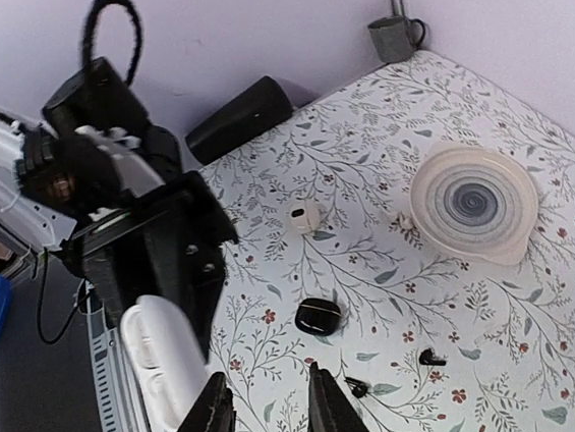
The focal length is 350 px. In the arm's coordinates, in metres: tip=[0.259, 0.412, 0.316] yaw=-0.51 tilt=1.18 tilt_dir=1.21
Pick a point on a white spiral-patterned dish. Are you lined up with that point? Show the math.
White spiral-patterned dish: at (474, 203)
Where the gripper would land if lowered vertically: (364, 429)
Error right in the picture ≈ 0.198 m
Error up in the picture ≈ 0.250 m
Picture right, in the arm's axes = (cos(yaw), sin(yaw)) = (cos(-0.51), sin(-0.51)) = (0.873, -0.488)
Picture up, in the arm's axes = (-sin(yaw), cos(yaw)) = (0.488, 0.873)
Move = error right × picture right + error up × picture up = 0.198 × (0.873, -0.488) + 0.250 × (0.488, 0.873) = (0.295, 0.122) m
Goal = tip + move = (0.259, 0.412) + (0.295, 0.122) = (0.554, 0.534) m
Distance to move = √(0.295² + 0.122²) = 0.319 m
Lined up (within 0.02 m)? 0.319 ≥ 0.02, so no
